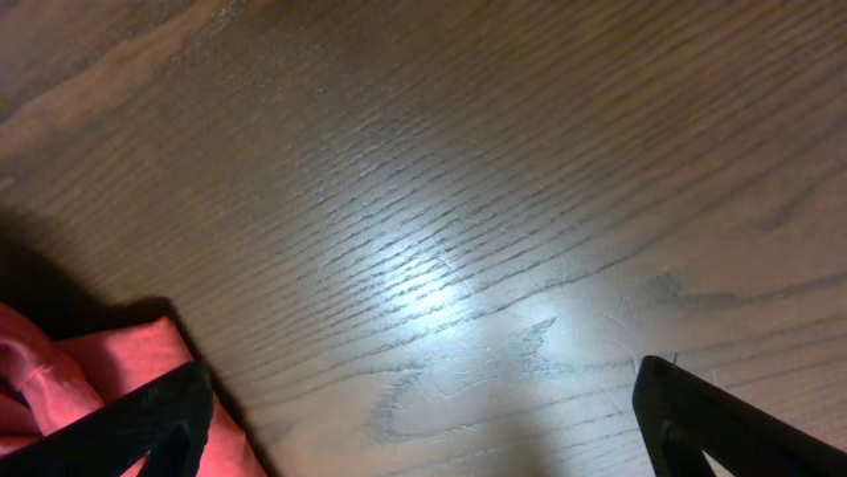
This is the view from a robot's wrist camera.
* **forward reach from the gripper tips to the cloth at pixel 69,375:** 0.080 meters.
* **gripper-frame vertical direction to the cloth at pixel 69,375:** Down.
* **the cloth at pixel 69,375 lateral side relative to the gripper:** Left.
